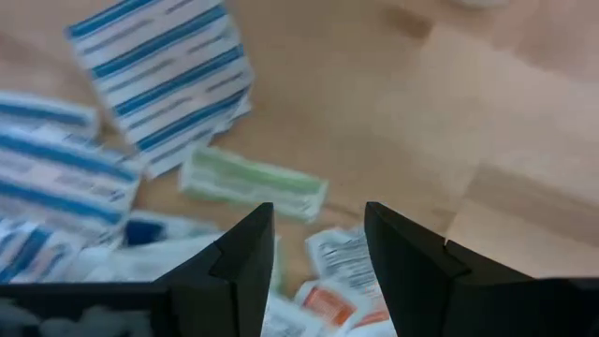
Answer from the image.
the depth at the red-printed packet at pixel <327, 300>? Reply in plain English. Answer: It's roughly 143 millimetres from the lens.
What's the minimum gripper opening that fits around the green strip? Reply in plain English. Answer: That'd be about 20 millimetres.
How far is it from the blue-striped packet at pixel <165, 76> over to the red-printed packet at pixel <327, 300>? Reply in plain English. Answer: 122 millimetres or so.
